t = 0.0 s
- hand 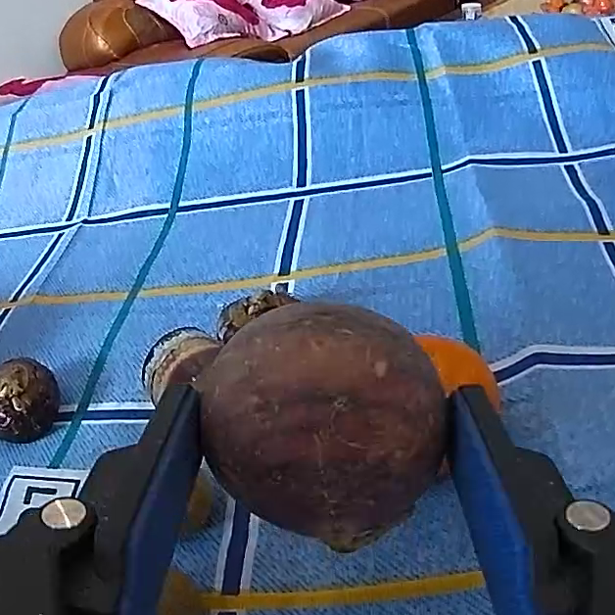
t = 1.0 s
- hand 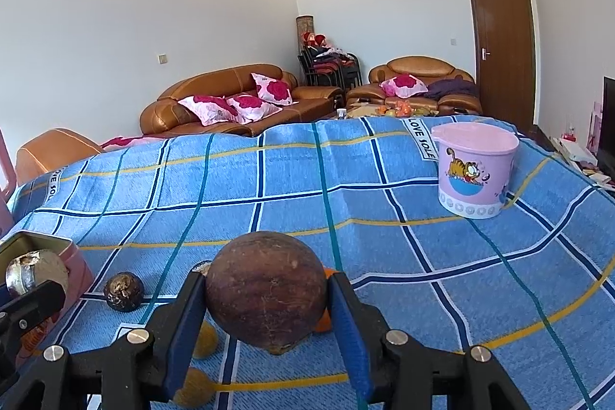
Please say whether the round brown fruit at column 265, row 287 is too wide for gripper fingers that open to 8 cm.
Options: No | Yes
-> No
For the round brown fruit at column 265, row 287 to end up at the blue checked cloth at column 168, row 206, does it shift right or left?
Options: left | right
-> left
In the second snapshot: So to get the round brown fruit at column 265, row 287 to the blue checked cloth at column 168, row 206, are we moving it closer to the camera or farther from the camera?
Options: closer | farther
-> farther
